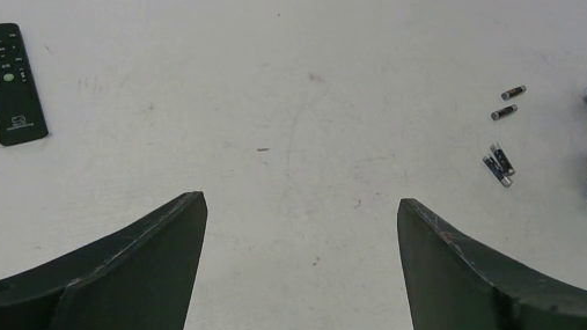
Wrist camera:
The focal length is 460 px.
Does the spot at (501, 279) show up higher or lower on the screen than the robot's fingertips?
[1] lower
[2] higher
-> [1]
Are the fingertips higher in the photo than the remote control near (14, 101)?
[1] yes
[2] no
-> [2]
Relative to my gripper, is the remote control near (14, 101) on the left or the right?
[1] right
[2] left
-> [2]
